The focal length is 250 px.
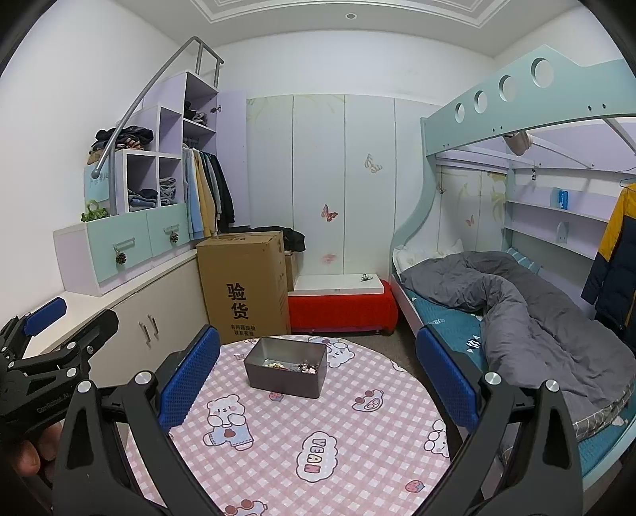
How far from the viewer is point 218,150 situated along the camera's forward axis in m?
1.642

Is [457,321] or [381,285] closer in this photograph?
[457,321]

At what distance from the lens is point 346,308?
1655 millimetres

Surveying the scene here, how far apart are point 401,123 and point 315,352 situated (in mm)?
1808

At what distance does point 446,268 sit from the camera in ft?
4.877

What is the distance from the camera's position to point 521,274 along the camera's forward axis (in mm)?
1107

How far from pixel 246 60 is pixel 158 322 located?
205.9cm

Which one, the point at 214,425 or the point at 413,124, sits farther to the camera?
the point at 413,124

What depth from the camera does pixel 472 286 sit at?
1111 millimetres

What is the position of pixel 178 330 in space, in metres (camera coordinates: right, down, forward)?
(-0.687, 0.351, 1.041)

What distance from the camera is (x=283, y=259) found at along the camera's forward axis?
4.889ft

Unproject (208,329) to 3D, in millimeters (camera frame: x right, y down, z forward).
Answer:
(-52, 34, 106)

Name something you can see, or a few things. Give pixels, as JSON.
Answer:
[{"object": "jewelry", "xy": [307, 368]}]

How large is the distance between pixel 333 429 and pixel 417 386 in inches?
7.35

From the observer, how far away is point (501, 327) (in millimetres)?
699

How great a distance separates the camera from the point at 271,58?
4.947 feet

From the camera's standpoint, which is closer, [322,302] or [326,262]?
[322,302]

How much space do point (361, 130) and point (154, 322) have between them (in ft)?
5.899
